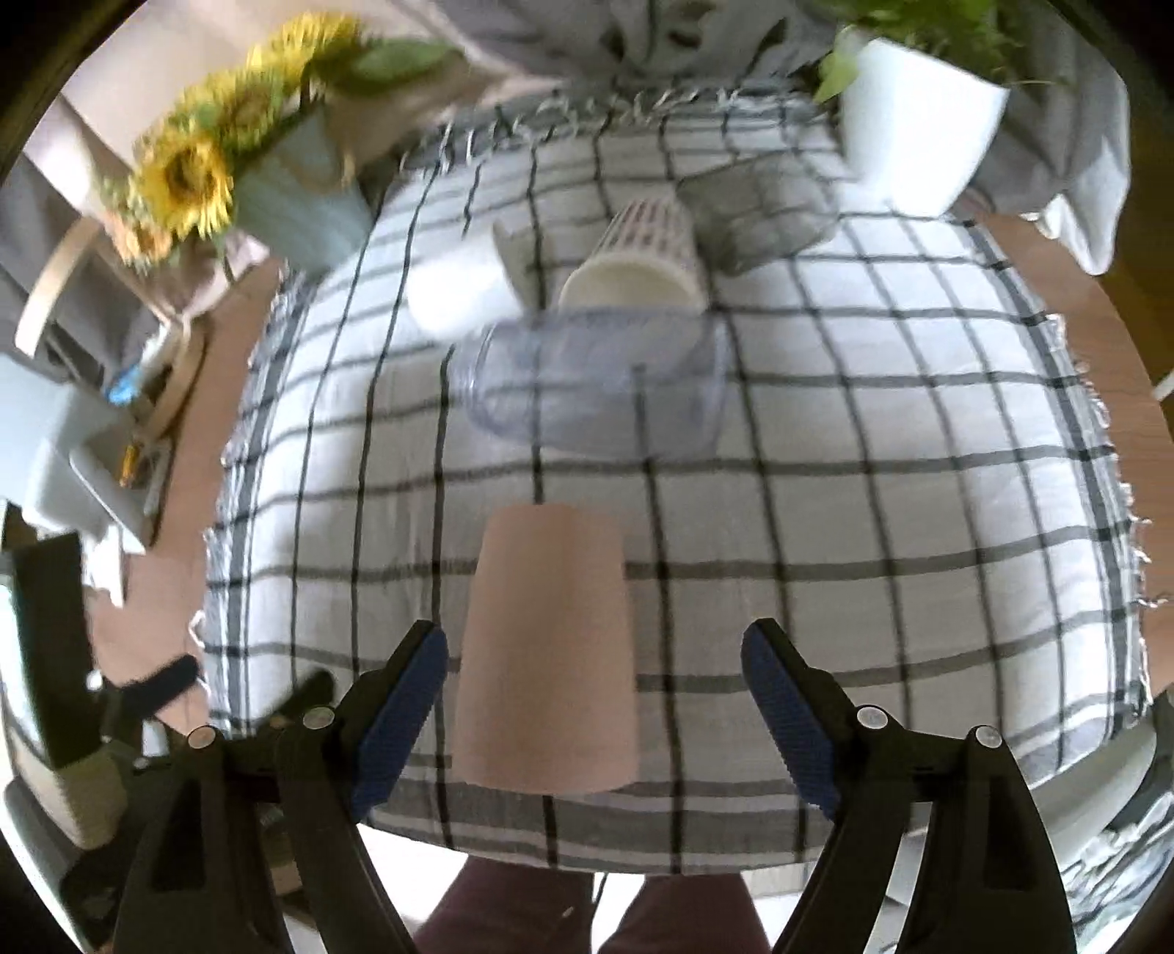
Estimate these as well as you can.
Query: If the picture were mirrored top-to-bottom, would the paper cup near (548, 657) then sit nearer the bottom edge than the white cup near (467, 289)?
Result: No
Query: If a sensor reports each object's distance from the lens in meters, which reading would be lower, the paper cup near (548, 657) or the white cup near (467, 289)?
Result: The paper cup
Query: If the camera focused exactly on the paper cup near (548, 657), would the white cup near (467, 289) be blurred because it lies in front of the focus or behind the focus?
Result: Behind the focus
Query: To protect a centred gripper from the cloth near (910, 492), on which side should a bumper pad go, right or left?
Result: Right
